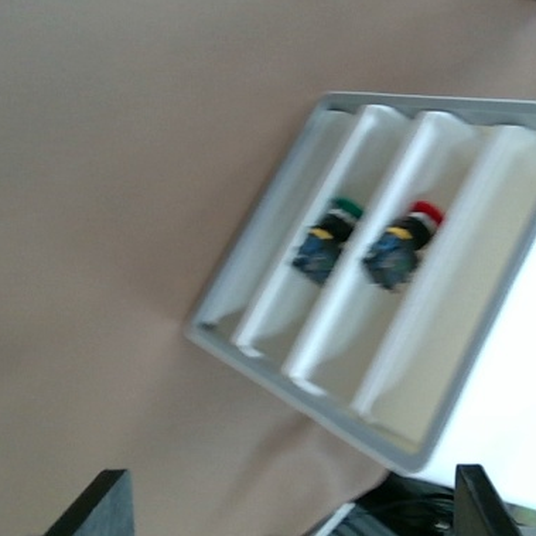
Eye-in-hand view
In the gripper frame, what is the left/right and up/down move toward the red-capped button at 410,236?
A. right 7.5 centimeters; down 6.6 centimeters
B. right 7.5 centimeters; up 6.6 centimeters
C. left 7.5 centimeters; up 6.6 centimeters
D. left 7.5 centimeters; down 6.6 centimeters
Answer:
B
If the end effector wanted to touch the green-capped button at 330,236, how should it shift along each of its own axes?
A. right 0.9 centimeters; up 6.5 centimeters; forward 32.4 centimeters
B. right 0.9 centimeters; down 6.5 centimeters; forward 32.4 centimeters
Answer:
A
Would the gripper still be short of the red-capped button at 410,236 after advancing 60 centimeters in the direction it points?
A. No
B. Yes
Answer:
A
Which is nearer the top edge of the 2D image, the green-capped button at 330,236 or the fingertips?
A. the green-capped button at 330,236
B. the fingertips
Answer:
A
